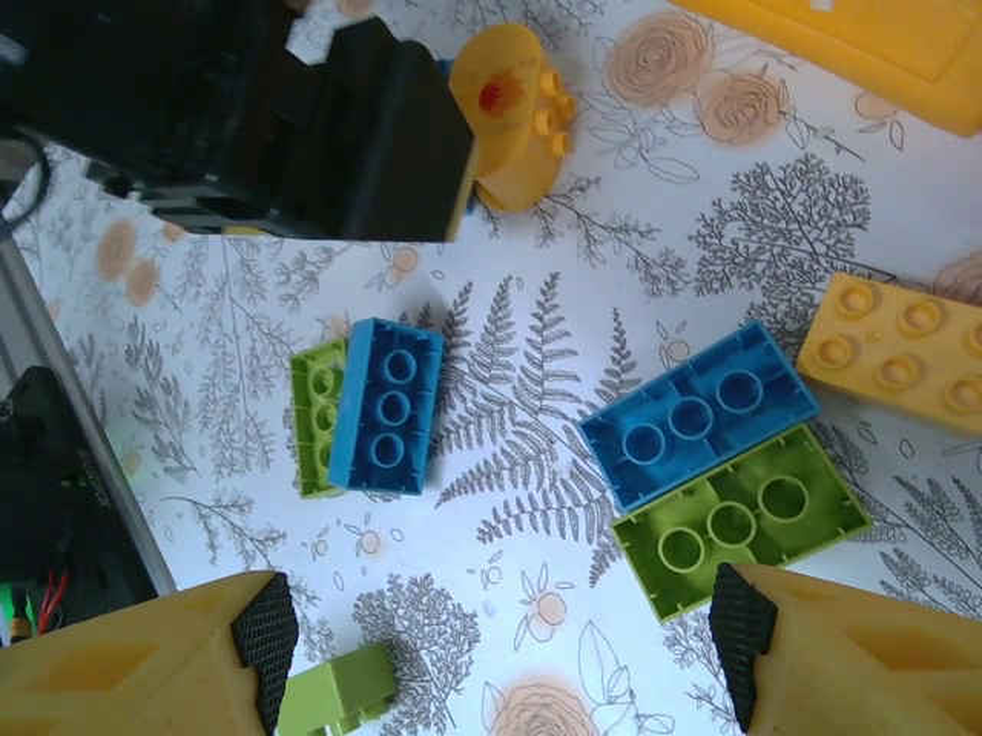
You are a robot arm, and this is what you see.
From which side should air be blown at the small green brick @ (338, 690) to move it toward the photo's middle, right or left?
Answer: left
One person says the blue brick @ (697, 414) is left of the small green brick @ (338, 690) in the camera view; another says right. Which word did the correct person use: right or left?
Answer: right
Which way should the wrist shift in the image, left or right, to go from hovering above the orange brick @ (899, 353) to hovering above the blue brick @ (697, 414)?
Answer: left
Coming at the orange brick @ (899, 353) from the side nearest the gripper: is that from the right or left in the image?
Answer: left
